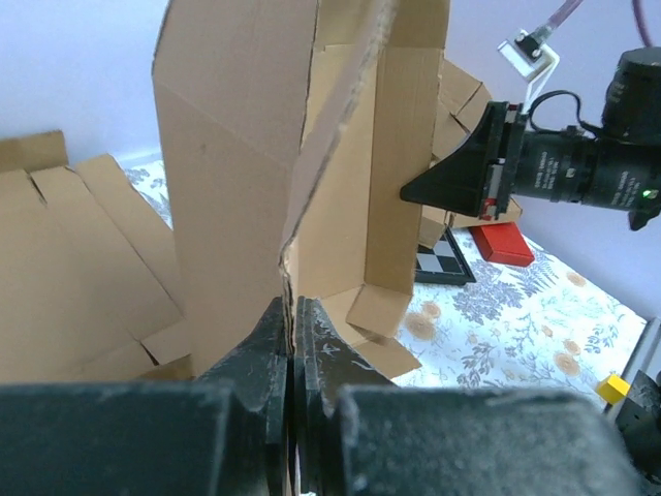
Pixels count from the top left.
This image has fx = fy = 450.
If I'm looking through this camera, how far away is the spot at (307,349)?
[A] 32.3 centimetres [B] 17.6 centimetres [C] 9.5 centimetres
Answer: [C]
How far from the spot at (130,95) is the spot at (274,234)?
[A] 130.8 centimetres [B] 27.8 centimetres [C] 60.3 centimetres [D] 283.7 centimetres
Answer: [C]
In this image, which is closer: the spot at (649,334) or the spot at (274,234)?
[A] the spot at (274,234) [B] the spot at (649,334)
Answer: [A]
